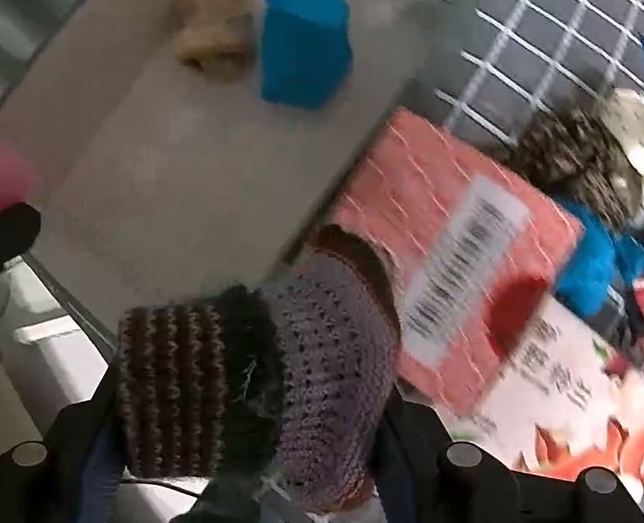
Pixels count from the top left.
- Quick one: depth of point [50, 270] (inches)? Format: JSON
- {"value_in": 8.7}
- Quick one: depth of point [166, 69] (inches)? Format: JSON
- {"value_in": 12.9}
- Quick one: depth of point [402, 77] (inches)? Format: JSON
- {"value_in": 12.2}
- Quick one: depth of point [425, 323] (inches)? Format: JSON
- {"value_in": 5.9}
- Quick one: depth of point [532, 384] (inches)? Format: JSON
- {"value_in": 8.7}
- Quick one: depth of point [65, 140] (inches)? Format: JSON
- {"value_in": 11.9}
